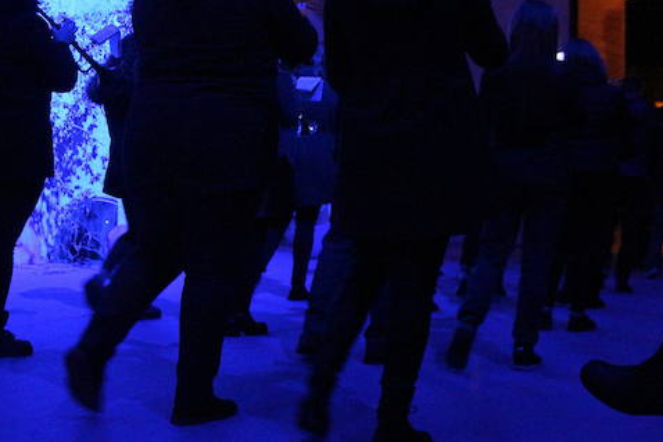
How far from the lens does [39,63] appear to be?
3.21 metres

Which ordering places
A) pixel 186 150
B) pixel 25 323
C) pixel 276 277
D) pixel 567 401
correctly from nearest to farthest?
pixel 186 150
pixel 567 401
pixel 25 323
pixel 276 277

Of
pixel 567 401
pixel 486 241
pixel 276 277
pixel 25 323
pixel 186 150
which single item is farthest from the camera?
pixel 276 277

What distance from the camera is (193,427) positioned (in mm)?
2503

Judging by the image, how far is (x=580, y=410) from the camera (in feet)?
9.28

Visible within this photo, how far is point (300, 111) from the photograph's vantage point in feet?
12.2

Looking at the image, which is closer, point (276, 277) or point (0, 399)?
point (0, 399)

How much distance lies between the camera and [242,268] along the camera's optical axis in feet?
8.36

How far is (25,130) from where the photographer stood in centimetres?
319

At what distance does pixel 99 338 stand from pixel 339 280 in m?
1.22

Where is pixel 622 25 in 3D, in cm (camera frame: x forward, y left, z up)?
(1561, -510, 343)

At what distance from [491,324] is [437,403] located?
183 cm

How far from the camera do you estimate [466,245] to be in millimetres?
5226

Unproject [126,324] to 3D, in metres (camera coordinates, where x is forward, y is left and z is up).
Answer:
(2.47, 0.56, -0.28)

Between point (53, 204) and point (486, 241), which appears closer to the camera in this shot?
point (486, 241)

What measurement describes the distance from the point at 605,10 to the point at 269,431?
1448 centimetres

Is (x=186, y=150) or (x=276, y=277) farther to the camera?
(x=276, y=277)

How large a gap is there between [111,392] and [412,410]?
0.95m

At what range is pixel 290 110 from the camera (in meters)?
3.15

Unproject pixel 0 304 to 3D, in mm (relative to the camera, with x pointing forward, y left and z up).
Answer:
(3371, 1233, -308)

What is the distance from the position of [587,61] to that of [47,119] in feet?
8.88

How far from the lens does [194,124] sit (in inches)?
93.2

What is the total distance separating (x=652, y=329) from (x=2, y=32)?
135 inches
